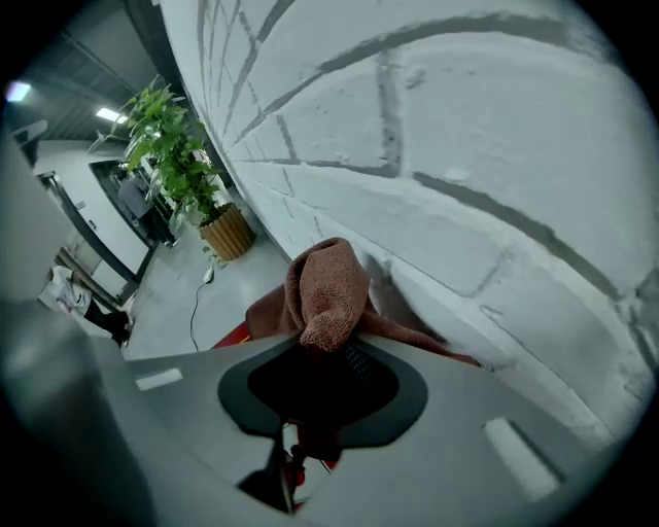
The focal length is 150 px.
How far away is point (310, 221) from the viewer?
0.24 meters

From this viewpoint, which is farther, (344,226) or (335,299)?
(344,226)

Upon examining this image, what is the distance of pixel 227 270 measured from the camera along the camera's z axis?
3.914 ft

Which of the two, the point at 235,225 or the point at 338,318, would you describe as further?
the point at 235,225

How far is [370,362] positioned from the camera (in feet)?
0.24

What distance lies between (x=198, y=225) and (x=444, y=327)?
5.223ft

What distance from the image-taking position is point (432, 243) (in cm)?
7.9

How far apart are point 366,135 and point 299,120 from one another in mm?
73

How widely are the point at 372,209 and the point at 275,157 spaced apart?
175 millimetres

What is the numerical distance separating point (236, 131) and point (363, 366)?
482 mm

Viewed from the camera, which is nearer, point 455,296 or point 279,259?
point 455,296

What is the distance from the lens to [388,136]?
0.06 m

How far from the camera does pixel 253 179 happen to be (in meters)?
0.44

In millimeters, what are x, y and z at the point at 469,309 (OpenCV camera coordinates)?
(90, 31, 78)

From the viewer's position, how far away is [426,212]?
7.1 cm

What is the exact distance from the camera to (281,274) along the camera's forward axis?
3.310 feet

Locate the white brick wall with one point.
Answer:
[464, 124]

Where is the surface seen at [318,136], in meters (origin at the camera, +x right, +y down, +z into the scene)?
(-0.008, -0.093, 0.098)
